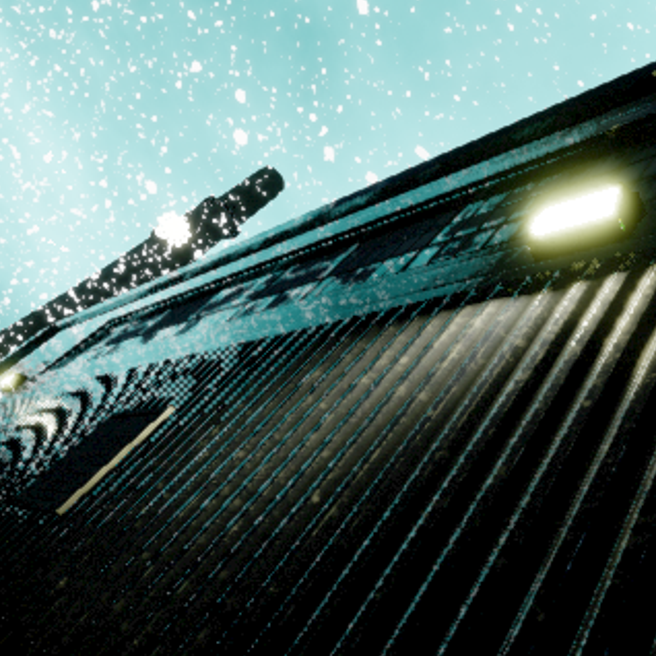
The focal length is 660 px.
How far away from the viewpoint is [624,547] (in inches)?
59.7

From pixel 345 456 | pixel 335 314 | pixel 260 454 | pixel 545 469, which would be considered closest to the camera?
pixel 545 469

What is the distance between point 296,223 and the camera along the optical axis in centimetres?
791

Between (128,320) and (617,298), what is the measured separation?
29.8 ft

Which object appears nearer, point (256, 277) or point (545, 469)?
point (545, 469)

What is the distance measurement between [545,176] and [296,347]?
2362 mm

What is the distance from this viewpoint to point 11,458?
240 inches

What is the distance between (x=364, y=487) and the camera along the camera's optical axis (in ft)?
7.81

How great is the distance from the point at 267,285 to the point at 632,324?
521 centimetres

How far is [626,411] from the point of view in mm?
1947

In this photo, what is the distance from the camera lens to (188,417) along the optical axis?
4247 mm

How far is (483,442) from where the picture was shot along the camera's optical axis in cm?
221

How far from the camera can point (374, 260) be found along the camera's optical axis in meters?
5.67

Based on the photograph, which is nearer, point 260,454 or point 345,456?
point 345,456

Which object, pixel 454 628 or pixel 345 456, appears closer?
pixel 454 628

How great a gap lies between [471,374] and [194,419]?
208cm

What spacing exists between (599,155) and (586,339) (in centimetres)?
277

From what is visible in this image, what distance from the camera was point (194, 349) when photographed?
5.81 meters

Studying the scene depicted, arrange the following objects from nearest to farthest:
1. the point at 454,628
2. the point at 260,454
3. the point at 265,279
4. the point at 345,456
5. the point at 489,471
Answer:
the point at 454,628 → the point at 489,471 → the point at 345,456 → the point at 260,454 → the point at 265,279

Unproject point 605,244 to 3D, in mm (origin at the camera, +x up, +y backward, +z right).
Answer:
(379, -3048, 1283)

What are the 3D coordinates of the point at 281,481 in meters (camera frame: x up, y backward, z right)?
(-0.66, -2.78, -0.20)

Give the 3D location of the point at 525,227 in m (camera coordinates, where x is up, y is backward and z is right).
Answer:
(0.64, -4.31, 1.28)

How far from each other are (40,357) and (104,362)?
15.6 feet
